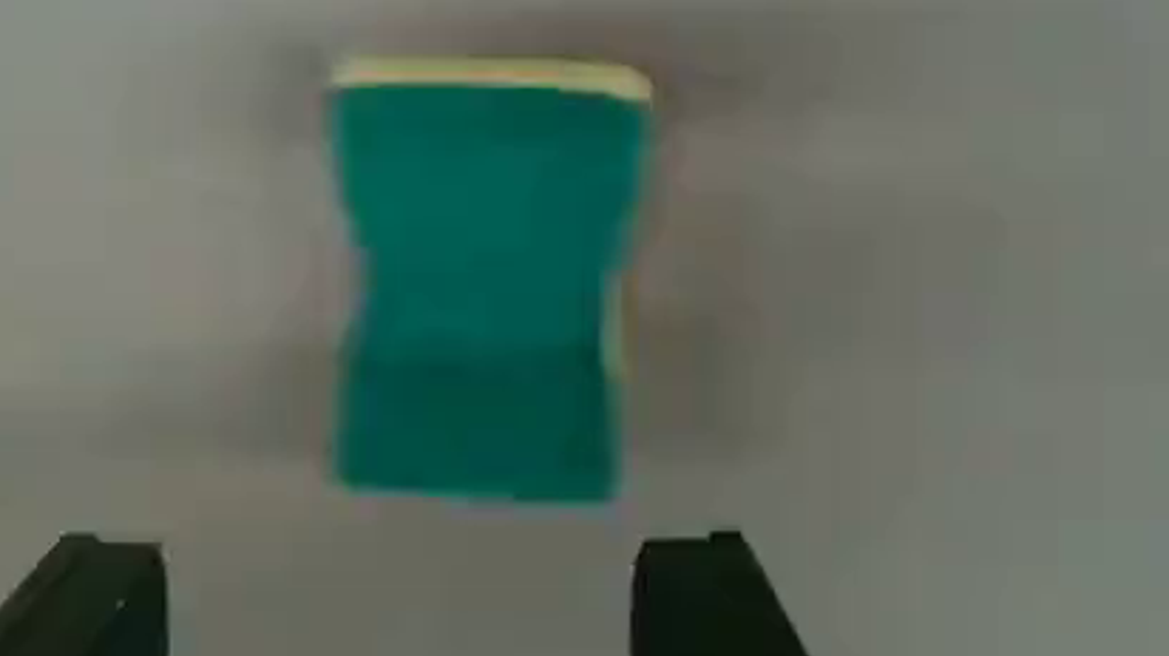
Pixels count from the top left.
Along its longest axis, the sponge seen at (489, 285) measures 10.2 cm.
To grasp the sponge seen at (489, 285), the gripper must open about 5.8 cm.
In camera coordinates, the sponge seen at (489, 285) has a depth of 25.1 cm.
